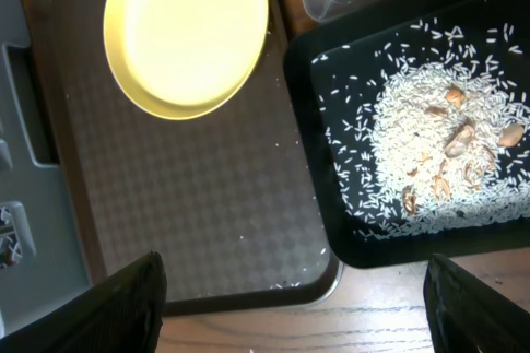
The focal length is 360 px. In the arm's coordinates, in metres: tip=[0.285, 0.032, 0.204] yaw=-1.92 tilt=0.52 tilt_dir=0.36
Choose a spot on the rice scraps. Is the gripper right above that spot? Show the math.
Rice scraps: at (424, 133)
Spot straight below the gripper: (382, 186)
Error right in the image: about 0.033 m
Error up in the image: about 0.044 m
Image right, in the arm's axes = (cos(yaw), sin(yaw)) = (cos(-1.92), sin(-1.92)) = (-0.342, -0.940)
Image up, in the arm's axes = (-sin(yaw), cos(yaw)) = (0.940, -0.342)
Move = error right * image right + error up * image up = 0.033 * (-0.342, -0.940) + 0.044 * (0.940, -0.342) = (0.030, -0.046) m
Target = tip + move = (0.285, 0.032) + (0.030, -0.046) = (0.315, -0.014) m
Distance to move = sqrt(0.030^2 + (-0.046)^2) = 0.055 m
Lined up (within 0.02 m)? 0.055 >= 0.02, so no
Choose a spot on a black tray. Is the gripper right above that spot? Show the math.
Black tray: at (314, 86)
Spot straight below the gripper: (382, 186)
Error right in the image: about -0.059 m
Error up in the image: about 0.085 m
Image right, in the arm's axes = (cos(yaw), sin(yaw)) = (cos(-1.92), sin(-1.92)) = (-0.342, -0.940)
Image up, in the arm's axes = (-sin(yaw), cos(yaw)) = (0.940, -0.342)
Move = error right * image right + error up * image up = -0.059 * (-0.342, -0.940) + 0.085 * (0.940, -0.342) = (0.100, 0.026) m
Target = tip + move = (0.285, 0.032) + (0.100, 0.026) = (0.385, 0.058) m
Distance to move = sqrt(0.100^2 + 0.026^2) = 0.103 m
Lined up (within 0.02 m)? 0.103 >= 0.02, so no
